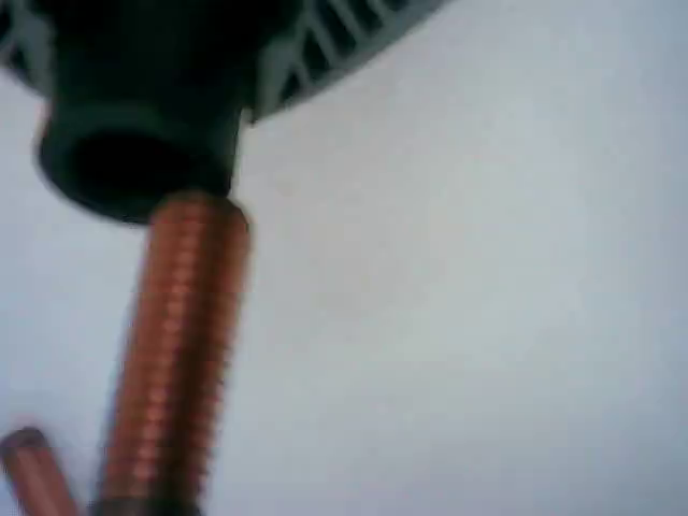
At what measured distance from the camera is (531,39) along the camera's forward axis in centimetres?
25.9

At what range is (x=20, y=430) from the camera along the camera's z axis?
0.168 m

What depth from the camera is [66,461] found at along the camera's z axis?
0.547 ft

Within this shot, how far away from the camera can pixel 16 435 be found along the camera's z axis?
166 mm

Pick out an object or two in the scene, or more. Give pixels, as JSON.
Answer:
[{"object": "black sleeve", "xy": [130, 151]}]

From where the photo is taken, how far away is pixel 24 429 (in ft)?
0.553
